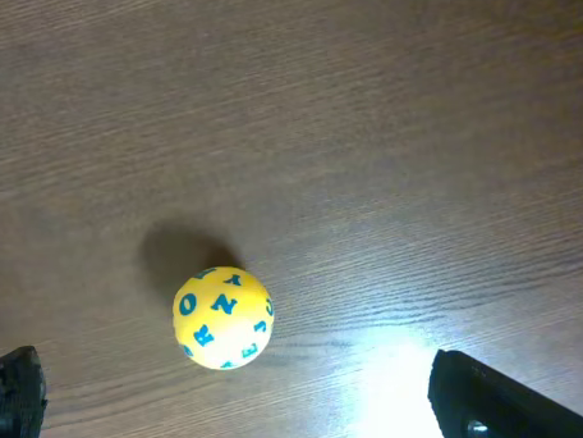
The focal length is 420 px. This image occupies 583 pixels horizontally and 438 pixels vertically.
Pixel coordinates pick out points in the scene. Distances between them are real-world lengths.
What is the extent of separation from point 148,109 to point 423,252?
229mm

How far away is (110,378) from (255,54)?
25.8 centimetres

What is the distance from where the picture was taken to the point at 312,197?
1.009 feet

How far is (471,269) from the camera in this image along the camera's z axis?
340 millimetres

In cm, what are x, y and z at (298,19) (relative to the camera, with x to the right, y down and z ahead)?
(0.4, -13.8, 29.0)

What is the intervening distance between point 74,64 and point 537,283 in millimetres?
384

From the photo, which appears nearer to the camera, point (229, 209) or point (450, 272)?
point (229, 209)

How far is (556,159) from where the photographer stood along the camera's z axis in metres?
0.34

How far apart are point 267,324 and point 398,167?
15.1cm

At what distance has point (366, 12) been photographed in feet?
0.98

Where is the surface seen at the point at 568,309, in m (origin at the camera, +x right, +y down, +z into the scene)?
(0.221, 0.073, 0.361)

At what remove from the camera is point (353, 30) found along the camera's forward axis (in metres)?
0.30

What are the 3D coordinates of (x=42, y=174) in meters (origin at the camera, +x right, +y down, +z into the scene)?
(-0.172, -0.031, 0.268)

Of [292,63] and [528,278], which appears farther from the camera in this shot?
[528,278]

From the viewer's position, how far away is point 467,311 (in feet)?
1.13

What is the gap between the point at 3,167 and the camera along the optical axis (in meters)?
0.26

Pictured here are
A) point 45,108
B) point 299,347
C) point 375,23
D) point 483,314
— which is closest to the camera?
point 45,108

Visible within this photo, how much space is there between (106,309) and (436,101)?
0.934 feet

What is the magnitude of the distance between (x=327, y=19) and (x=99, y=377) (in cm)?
30.7

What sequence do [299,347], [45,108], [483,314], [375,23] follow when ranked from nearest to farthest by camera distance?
[45,108]
[375,23]
[299,347]
[483,314]

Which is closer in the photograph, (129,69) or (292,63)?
(129,69)

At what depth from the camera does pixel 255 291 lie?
258 mm

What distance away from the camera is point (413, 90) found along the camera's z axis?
0.31 m
